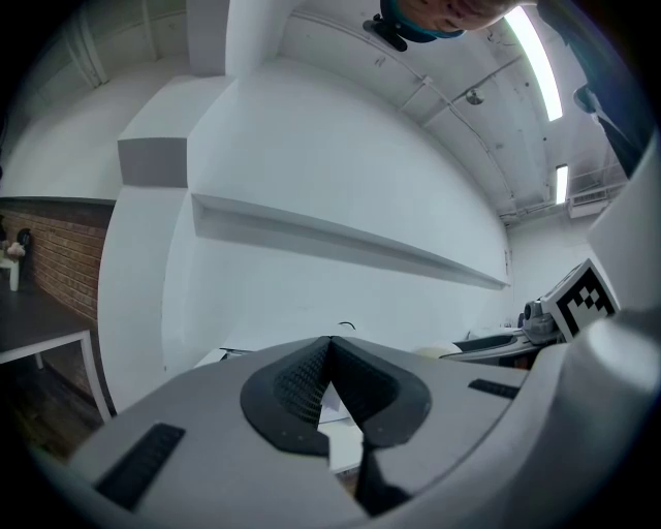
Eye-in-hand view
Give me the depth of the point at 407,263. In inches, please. Approximately 42.9 in
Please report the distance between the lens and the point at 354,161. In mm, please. Approximately 800 mm
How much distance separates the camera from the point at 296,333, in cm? Approximately 74.4 cm
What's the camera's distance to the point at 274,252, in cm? Approximately 75.9 cm
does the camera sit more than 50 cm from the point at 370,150 Yes
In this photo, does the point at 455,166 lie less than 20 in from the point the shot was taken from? No
